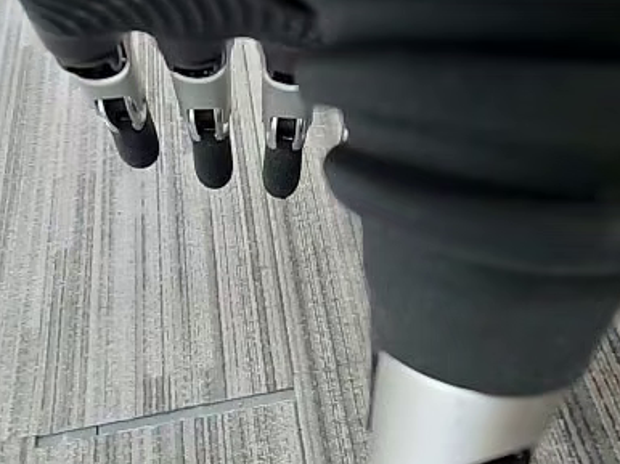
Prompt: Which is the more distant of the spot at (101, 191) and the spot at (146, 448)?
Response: the spot at (101, 191)

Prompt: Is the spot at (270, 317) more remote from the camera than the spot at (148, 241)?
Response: no

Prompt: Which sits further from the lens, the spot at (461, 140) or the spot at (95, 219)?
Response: the spot at (95, 219)

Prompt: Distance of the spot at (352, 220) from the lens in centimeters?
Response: 57.9cm

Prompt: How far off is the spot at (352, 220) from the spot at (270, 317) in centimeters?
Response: 14.2cm

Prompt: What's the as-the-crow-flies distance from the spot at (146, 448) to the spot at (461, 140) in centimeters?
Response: 52.5cm

